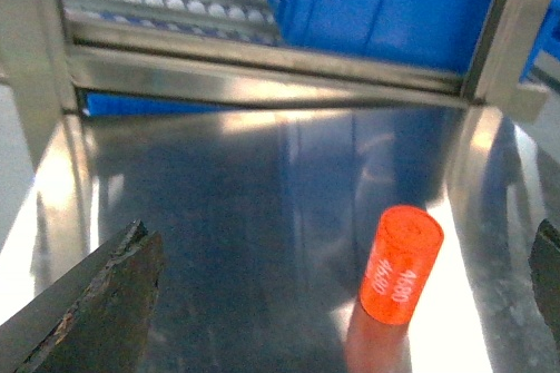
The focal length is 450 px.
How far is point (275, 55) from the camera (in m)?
0.633
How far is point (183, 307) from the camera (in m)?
0.343
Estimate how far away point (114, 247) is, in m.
0.088
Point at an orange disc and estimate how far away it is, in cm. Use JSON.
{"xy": [410, 236], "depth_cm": 31.6}
